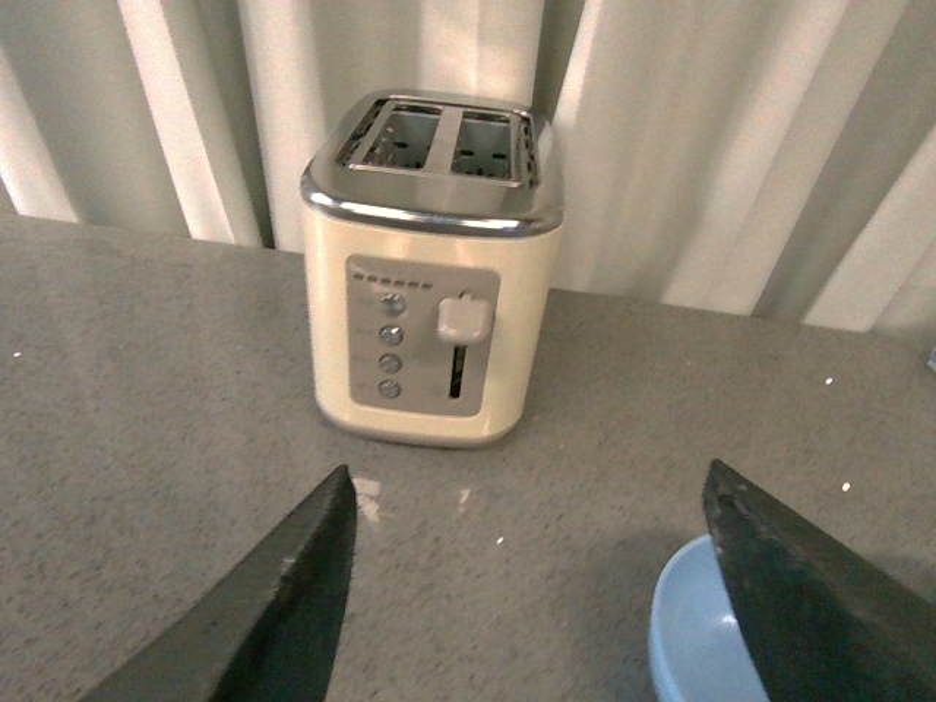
Q1. Give me the range from the camera to the toaster at (432, 280).
A1. 33.9 cm

Q2. Is the toaster at (432, 280) located at the right of the gripper, in this picture?
A2. No

